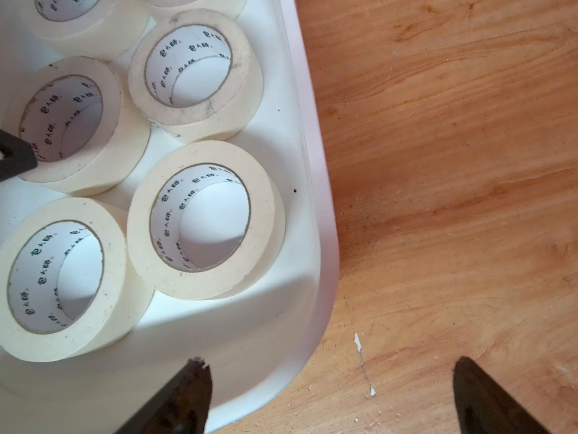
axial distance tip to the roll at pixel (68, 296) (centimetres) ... 9.5
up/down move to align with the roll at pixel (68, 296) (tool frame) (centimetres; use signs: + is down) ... 5.4
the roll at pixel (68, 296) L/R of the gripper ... left
